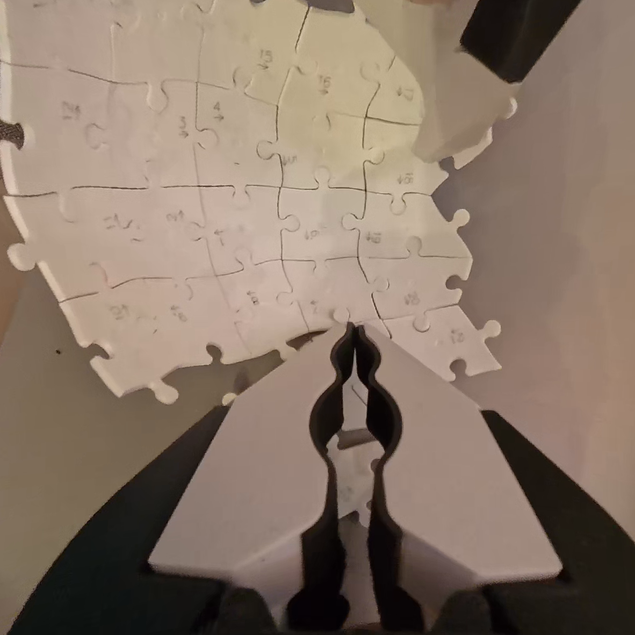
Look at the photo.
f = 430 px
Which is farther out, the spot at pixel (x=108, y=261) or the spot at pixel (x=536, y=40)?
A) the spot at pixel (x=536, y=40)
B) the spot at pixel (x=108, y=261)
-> B)
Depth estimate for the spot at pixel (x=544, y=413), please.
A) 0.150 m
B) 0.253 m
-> A)
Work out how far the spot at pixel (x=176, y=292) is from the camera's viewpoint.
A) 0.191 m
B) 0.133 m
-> B)
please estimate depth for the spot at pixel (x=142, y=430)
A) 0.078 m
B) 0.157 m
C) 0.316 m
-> B)
